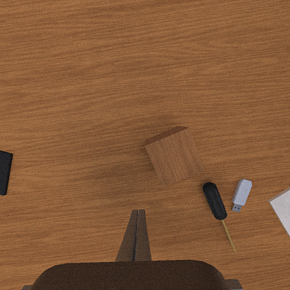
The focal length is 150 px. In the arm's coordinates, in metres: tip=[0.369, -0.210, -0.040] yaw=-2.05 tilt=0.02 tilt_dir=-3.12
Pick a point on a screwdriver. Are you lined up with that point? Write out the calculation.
Screwdriver: at (216, 205)
Where the gripper would land: (139, 189)
Gap right in the image ≈ 0.104 m
Gap up in the image ≈ -0.018 m
Image right, in the arm's axes = (cos(yaw), sin(yaw)) = (cos(-2.05), sin(-2.05)) = (-0.461, -0.887)
Image up, in the arm's axes = (-sin(yaw), cos(yaw)) = (0.887, -0.461)
Move = gap right * image right + gap up * image up = 0.104 * (-0.461, -0.887) + (-0.018) * (0.887, -0.461) = (-0.064, -0.084) m
Goal = tip + move = (0.369, -0.210) + (-0.064, -0.084) = (0.305, -0.294) m
Distance to move = sqrt((-0.064)^2 + (-0.084)^2) = 0.106 m
Lined up (within 0.02 m)? 0.106 >= 0.02, so no
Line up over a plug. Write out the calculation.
Plug: at (241, 194)
Where the gripper would land: (139, 189)
Gap right in the image ≈ 0.145 m
Gap up in the image ≈ -0.008 m
Image right, in the arm's axes = (cos(yaw), sin(yaw)) = (cos(-2.05), sin(-2.05)) = (-0.461, -0.887)
Image up, in the arm's axes = (-sin(yaw), cos(yaw)) = (0.887, -0.461)
Move = gap right * image right + gap up * image up = 0.145 * (-0.461, -0.887) + (-0.008) * (0.887, -0.461) = (-0.074, -0.125) m
Goal = tip + move = (0.369, -0.210) + (-0.074, -0.125) = (0.295, -0.335) m
Distance to move = sqrt((-0.074)^2 + (-0.125)^2) = 0.145 m
Lined up before moving (within 0.02 m)? 0.145 >= 0.02, so no
